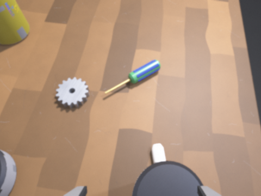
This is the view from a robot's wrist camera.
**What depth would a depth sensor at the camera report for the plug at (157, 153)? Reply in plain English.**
From the lens, the plug at (157, 153) is about 29.7 centimeters away.

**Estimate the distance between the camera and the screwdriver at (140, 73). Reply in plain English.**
From the viewpoint of this photo, the screwdriver at (140, 73) is 35.4 centimeters away.

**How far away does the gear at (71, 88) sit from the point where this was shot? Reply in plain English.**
In this image, the depth of the gear at (71, 88) is roughly 35.0 centimeters.

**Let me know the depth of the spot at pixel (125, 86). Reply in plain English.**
The spot at pixel (125, 86) is at a depth of 36.6 centimeters.

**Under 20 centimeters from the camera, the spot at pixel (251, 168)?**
No.

